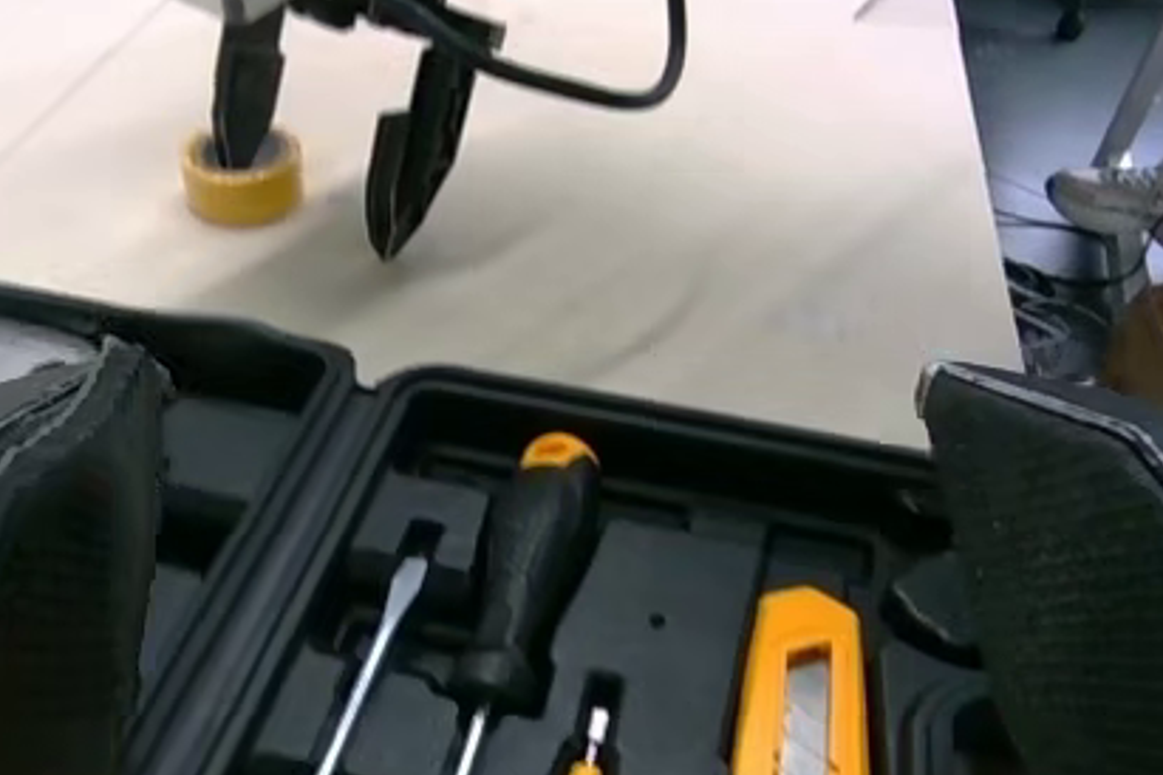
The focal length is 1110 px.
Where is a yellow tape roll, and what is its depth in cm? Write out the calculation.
Pixel: (261, 193)
Edges: (185, 179), (301, 179)
Size in the image = 301 − 185 = 116 px
True size ≈ 4.2 cm
Distance = focal length × true size ÷ size in the image = 1110 × 4.2 ÷ 116 = 40.2 cm
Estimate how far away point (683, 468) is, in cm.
29.3
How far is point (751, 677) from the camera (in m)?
0.25
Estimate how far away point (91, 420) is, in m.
0.08
